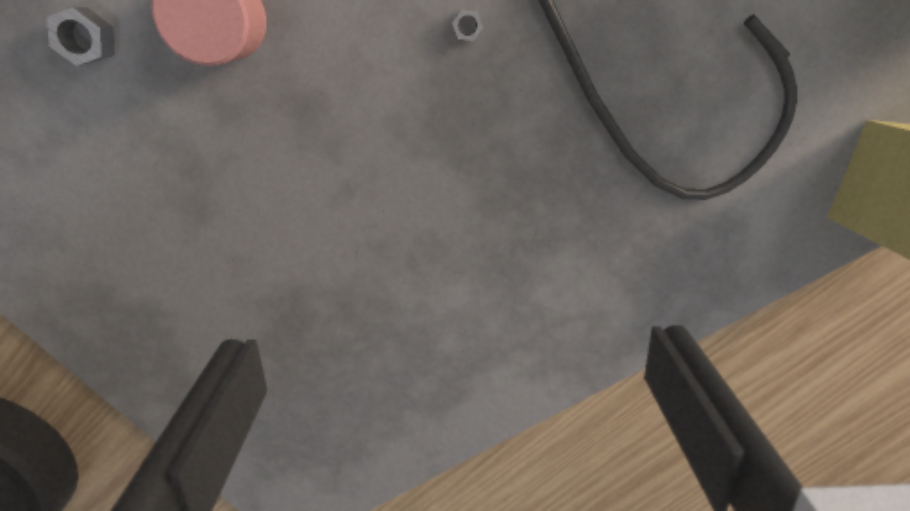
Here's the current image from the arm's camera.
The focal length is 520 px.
Straight-line range from the fingertips to the nut at <68, 43>: 17.5 centimeters.
In the eye-in-hand camera, the up/down gap between the gripper's aim and the cylinder is 6.1 centimeters up.
The nut at <478, 25> lies roughly 12.6 centimeters from the fingertips.
The up/down move of the end effector in its own frame that lines it up with pixel <519, 418> is 12.7 centimeters down.
Relative to the camera, the cylinder sits at a depth of 15.9 centimeters.
